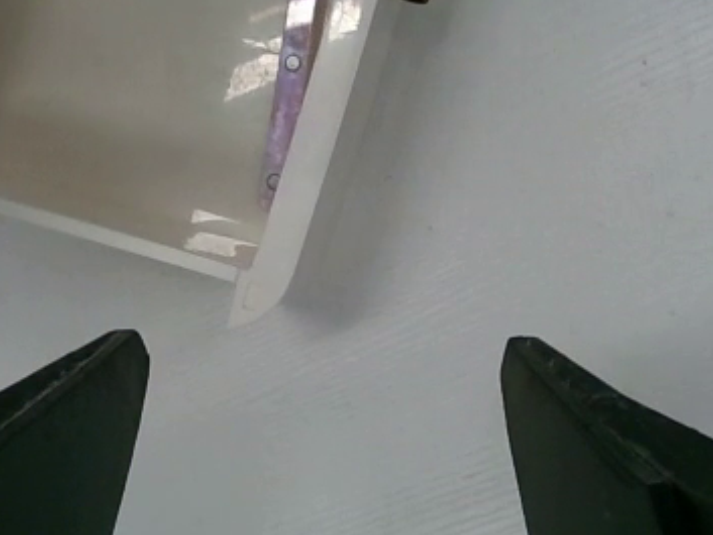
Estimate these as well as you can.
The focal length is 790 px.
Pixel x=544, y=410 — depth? approximately 12.0 cm
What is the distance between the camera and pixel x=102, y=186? approximately 33.0 cm
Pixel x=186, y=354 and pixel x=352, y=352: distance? approximately 7.0 cm
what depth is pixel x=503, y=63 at approximately 31.2 cm
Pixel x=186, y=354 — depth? approximately 33.3 cm
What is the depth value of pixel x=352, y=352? approximately 32.7 cm
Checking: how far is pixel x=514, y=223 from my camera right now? approximately 31.6 cm
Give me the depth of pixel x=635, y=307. approximately 31.5 cm
